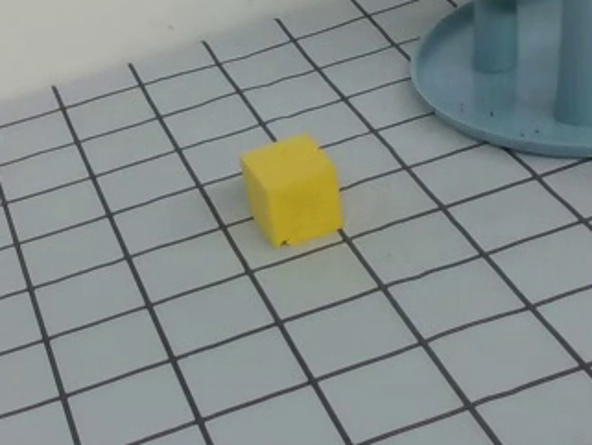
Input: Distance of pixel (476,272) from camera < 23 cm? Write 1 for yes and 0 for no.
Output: 0
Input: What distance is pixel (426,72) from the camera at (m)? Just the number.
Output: 0.660
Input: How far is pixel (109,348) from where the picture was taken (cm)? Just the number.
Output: 49.1
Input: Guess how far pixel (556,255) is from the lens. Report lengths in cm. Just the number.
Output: 51.4
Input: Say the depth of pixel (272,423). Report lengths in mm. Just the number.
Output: 442
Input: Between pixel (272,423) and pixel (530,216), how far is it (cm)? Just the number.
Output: 17.5
